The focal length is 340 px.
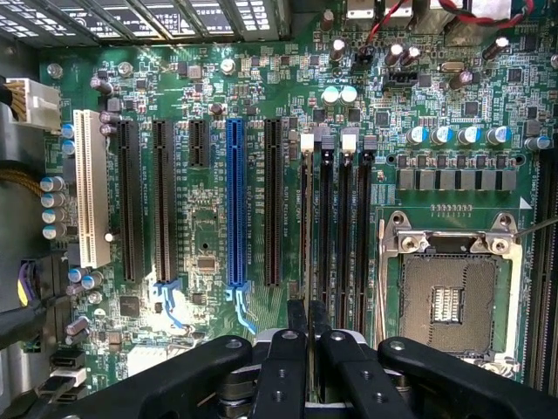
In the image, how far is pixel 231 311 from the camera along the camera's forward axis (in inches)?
7.79

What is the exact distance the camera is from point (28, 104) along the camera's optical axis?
0.559 ft

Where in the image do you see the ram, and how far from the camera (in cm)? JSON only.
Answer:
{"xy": [304, 227], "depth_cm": 18.8}

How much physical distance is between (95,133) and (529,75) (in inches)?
8.98

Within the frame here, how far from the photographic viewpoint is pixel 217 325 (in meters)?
0.200

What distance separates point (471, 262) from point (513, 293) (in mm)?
30

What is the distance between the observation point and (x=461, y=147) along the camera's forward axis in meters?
0.179

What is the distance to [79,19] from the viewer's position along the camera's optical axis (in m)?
0.163

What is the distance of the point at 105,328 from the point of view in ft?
0.674

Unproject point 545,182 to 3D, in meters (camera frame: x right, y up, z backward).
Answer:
(0.138, 0.016, -0.176)

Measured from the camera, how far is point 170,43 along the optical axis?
18.6 centimetres

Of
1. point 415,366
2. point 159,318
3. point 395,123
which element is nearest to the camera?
point 415,366

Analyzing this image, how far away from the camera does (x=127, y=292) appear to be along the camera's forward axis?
0.662 ft

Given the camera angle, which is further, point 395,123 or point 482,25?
point 395,123

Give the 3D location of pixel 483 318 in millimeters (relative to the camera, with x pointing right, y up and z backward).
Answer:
(112, -57, -186)

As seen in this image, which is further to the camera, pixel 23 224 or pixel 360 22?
pixel 23 224

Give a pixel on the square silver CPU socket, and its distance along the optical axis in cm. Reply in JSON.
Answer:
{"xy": [449, 301], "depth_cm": 18.6}

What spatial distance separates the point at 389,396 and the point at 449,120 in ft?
0.496

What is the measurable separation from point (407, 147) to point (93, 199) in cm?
17.1
